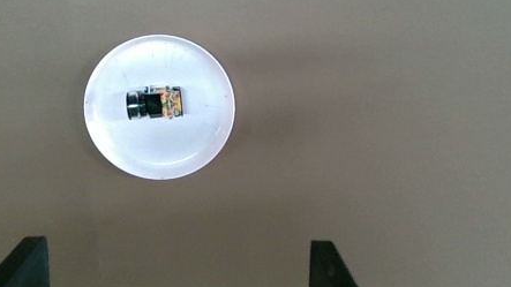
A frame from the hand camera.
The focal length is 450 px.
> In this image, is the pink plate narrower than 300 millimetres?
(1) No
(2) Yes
2
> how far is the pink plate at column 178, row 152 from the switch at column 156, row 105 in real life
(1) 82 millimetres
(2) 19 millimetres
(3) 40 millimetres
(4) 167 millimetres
1
